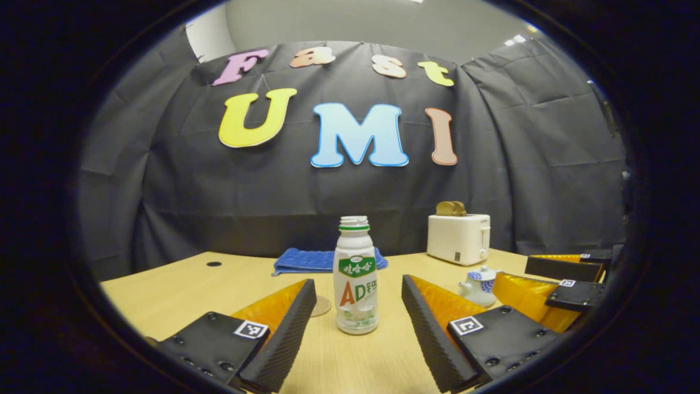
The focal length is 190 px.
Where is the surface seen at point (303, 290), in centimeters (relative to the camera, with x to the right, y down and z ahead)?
(-3.4, 7.8, 11.9)

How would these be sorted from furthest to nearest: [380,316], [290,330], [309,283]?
[380,316]
[309,283]
[290,330]

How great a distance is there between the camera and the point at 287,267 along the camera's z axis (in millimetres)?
514

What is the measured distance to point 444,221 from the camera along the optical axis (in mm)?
556

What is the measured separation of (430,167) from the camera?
2.360 feet

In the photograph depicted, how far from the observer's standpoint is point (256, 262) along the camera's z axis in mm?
577

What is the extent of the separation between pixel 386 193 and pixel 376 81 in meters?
0.618

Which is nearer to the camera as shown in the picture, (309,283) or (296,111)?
(309,283)

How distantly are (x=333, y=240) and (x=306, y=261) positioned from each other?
145mm

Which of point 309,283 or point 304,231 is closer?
point 309,283

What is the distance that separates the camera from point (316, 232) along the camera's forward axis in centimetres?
66.3

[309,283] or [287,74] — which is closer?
[309,283]

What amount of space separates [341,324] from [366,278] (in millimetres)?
107

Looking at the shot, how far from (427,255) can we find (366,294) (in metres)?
0.508

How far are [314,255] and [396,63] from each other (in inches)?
44.81

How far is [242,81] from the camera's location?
0.673 meters

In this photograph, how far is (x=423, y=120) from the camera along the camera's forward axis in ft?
2.427

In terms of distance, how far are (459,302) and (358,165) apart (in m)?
0.633

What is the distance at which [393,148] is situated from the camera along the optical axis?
70.0 cm

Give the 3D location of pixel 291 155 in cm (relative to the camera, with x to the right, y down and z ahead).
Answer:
(-22.1, -17.9, 66.6)

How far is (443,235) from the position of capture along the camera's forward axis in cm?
55.8

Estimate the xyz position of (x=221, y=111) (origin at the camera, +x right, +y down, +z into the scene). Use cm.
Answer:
(-60.3, -45.7, 64.0)

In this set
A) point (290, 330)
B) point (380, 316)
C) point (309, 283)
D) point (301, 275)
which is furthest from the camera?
point (301, 275)
